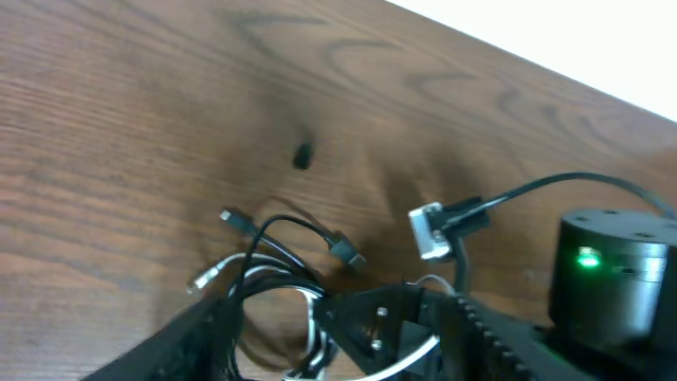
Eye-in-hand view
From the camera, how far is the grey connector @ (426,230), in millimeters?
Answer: 242mm
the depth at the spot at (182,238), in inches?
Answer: 10.2in
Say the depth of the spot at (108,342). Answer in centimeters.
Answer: 22.6cm
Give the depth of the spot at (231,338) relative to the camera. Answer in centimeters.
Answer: 8.2cm
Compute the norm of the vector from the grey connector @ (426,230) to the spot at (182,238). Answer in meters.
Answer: 0.182m
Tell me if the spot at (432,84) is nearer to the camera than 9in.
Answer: no
